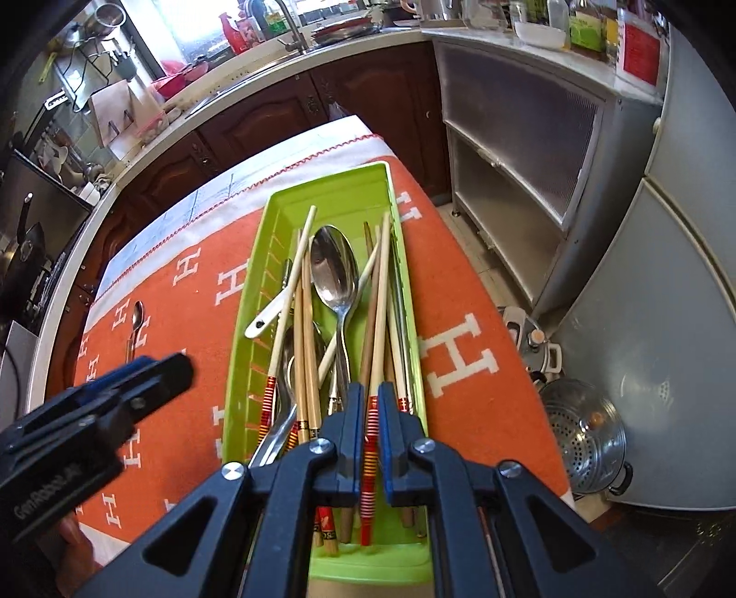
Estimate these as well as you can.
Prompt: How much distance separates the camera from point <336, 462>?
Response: 7.6 centimeters

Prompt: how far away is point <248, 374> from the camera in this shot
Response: 17.1 centimeters

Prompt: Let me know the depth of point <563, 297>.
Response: 65.3 centimeters

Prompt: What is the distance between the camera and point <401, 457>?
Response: 7.5 centimeters

